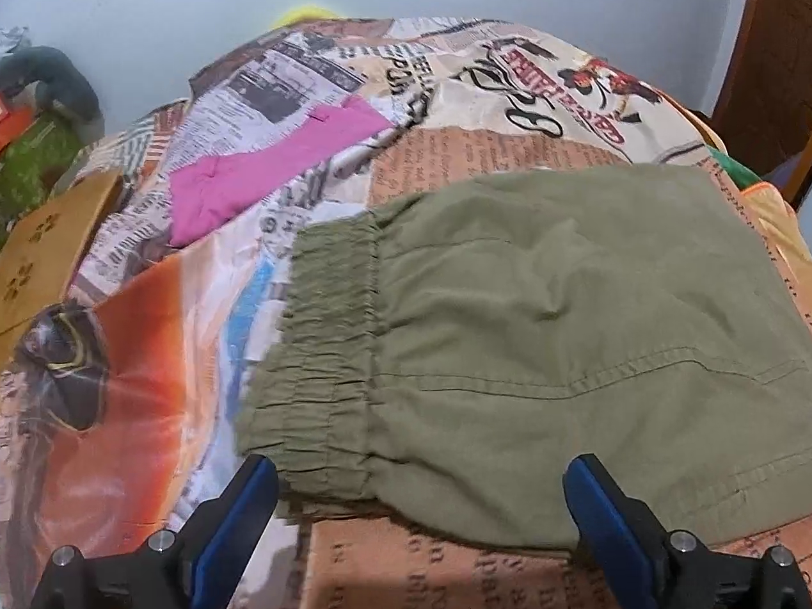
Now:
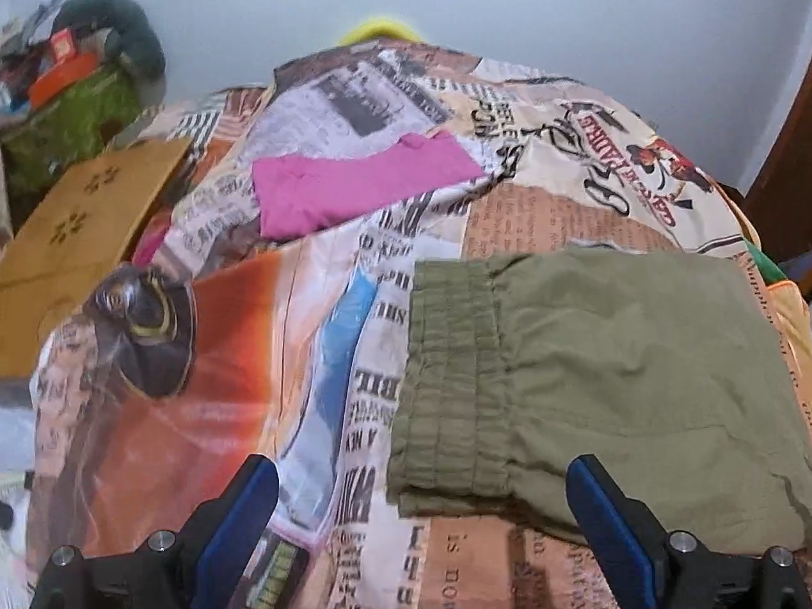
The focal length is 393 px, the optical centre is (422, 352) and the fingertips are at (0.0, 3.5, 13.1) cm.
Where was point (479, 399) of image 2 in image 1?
[340, 375]
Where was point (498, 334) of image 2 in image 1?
[372, 290]
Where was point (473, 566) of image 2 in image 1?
[358, 582]
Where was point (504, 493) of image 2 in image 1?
[367, 496]
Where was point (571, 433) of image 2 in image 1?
[464, 406]
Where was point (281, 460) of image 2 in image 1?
[198, 471]
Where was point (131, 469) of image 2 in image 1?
[66, 502]
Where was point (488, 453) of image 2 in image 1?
[340, 446]
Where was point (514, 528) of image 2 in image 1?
[405, 533]
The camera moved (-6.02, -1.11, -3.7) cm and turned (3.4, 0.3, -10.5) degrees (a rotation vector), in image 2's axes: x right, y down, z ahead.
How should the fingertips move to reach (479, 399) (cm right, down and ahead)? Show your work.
Same point in image 1: (340, 375)
Lens distortion: small
Corrected for the turn = (340, 375) rotated by (-3.4, -0.3, 10.5) degrees = (333, 383)
Shift in x = 333 - 479 = -146 px
Pixels from centre = 333 - 422 = -89 px
Depth = (focal length * move right - pixels from centre * move ahead) / shift = (393 * (-6.02) - (-89) * (-3.7)) / (-146) = (-2365.86 - 329.3) / (-146) = -2695.16 / (-146) = 18.5 cm
Right of the camera = (x - centre x) * depth / focal length = (479 - 422) * 18.5 / 393 = 2.7 cm
Down from the camera = (y - centre y) * depth / focal length = (399 - 352) * 18.5 / 393 = 2.2 cm
Offset = (right, down, depth) - fingertips = (2.7, 2.2, 18.5) - (0.0, 3.5, 13.1) = (2.7, -1.3, 5.4) cm
If I closed now, would that point be between the fingertips? no
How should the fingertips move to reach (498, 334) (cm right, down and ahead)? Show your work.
Same point in image 1: (372, 290)
Lens distortion: small
Corrected for the turn = (372, 290) rotated by (-3.4, -0.3, 10.5) degrees = (380, 305)
Shift in x = 380 - 498 = -118 px
Pixels from centre = 380 - 422 = -42 px
Depth = (focal length * move right - pixels from centre * move ahead) / shift = (393 * (-6.02) - (-42) * (-3.7)) / (-118) = (-2365.86 - 155.4) / (-118) = -2521.26 / (-118) = 21.4 cm
Right of the camera = (x - centre x) * depth / focal length = (498 - 422) * 21.4 / 393 = 4.1 cm
Down from the camera = (y - centre y) * depth / focal length = (334 - 352) * 21.4 / 393 = -1.0 cm
Offset = (right, down, depth) - fingertips = (4.1, -1.0, 21.4) - (0.0, 3.5, 13.1) = (4.1, -4.5, 8.3) cm
If I closed now, would that point be between the fingertips? no
